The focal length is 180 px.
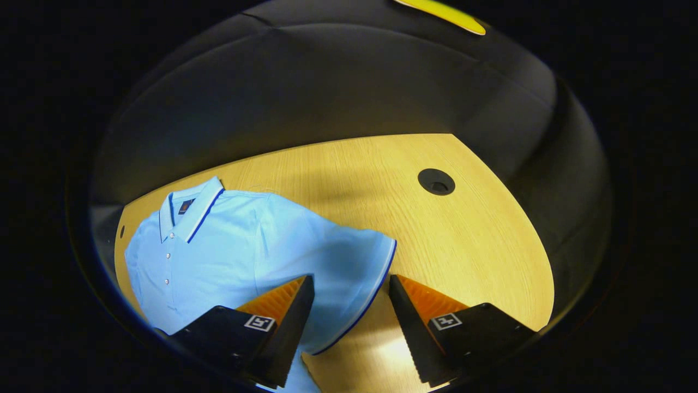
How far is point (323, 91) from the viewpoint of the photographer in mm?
186

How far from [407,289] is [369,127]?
26.6 centimetres

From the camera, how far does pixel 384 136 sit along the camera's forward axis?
0.913 feet

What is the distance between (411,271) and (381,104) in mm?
252

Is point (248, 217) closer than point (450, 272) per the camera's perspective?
No

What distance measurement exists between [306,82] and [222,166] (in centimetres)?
22.4

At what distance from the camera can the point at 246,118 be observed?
18.9cm

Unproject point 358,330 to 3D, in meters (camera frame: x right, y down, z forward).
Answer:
(0.007, 0.118, 0.103)

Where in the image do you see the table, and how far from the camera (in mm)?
[469, 245], 141 mm

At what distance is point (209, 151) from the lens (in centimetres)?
21.5

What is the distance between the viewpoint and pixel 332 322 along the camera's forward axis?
10.3 centimetres

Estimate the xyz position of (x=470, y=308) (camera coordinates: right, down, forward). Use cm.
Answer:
(6.8, 6.8, 6.1)

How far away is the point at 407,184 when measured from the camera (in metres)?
0.199

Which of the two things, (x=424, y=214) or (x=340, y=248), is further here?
(x=424, y=214)

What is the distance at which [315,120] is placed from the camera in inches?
9.09

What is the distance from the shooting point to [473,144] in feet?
1.010

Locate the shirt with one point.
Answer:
(229, 245)

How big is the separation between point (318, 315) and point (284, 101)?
27.3 cm

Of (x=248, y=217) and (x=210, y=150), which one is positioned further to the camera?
(x=210, y=150)
